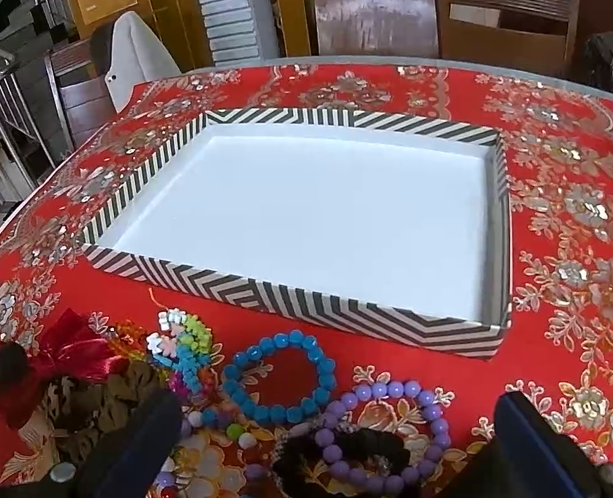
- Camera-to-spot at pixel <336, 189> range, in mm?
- 327mm
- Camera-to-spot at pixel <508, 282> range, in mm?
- 190mm
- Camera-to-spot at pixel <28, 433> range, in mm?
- 198mm
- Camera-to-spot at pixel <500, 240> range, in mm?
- 234mm
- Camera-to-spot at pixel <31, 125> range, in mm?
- 1788mm
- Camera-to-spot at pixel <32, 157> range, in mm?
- 1874mm
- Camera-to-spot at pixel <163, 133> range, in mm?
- 493mm
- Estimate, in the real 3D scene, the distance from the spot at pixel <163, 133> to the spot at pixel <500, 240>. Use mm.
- 454mm
